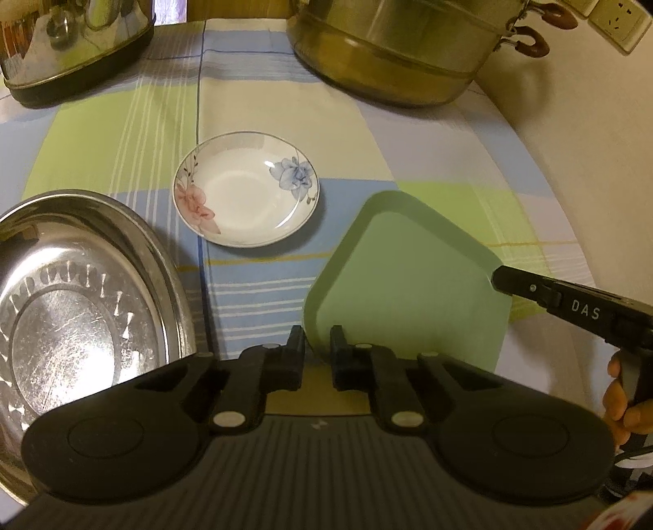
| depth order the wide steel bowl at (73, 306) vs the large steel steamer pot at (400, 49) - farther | The large steel steamer pot |
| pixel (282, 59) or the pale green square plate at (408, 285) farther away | Pixel (282, 59) |
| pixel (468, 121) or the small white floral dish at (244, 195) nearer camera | The small white floral dish at (244, 195) |
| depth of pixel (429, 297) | 7.8 in |
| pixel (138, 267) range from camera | 6.2 in |
